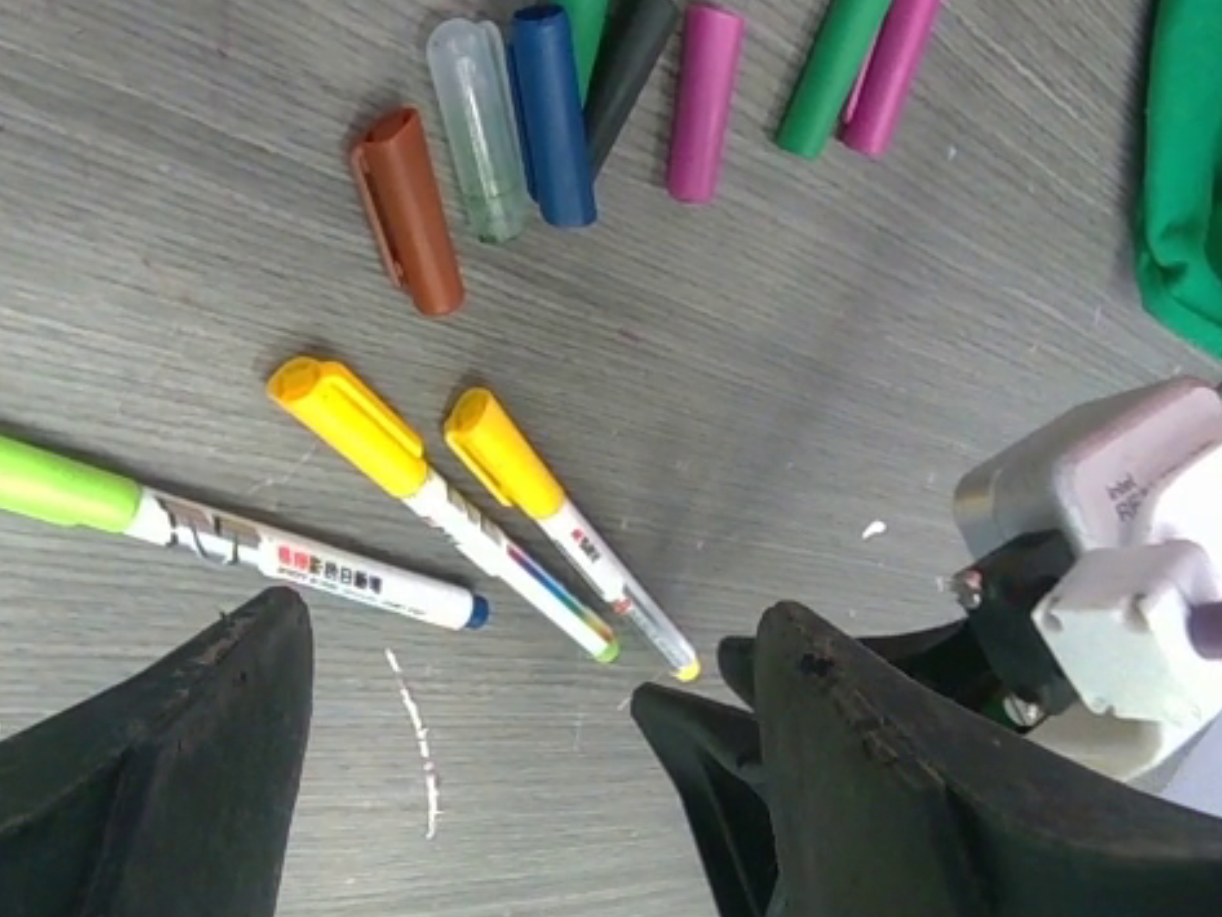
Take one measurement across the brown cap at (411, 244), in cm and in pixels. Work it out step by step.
True size ≈ 4.0 cm
Endpoints: (380, 120), (430, 315)
Apparent size = √((430 − 380)² + (315 − 120)²) = 201 px
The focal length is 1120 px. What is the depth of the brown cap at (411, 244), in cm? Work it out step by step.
Distance = focal length × true size / apparent size = 1120 × 4.0 / 201 = 22.3 cm
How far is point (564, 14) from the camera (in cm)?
20.2
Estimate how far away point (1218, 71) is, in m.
0.326
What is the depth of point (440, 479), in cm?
25.5
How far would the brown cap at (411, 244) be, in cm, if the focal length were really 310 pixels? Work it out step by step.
Distance = focal length × true size / apparent size = 310 × 4.0 / 201 = 6.2 cm
